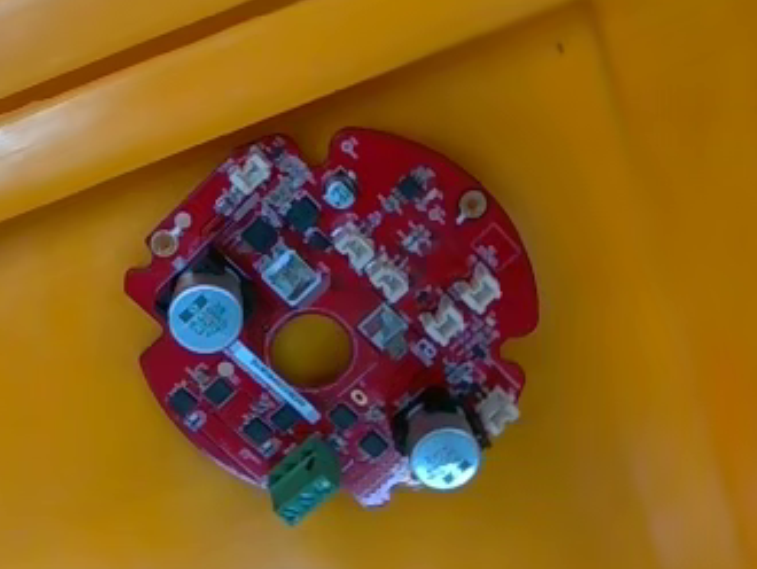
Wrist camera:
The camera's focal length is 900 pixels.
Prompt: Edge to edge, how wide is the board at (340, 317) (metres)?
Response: Approx. 0.092 m

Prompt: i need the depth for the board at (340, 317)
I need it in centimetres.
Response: Approx. 20.7 cm

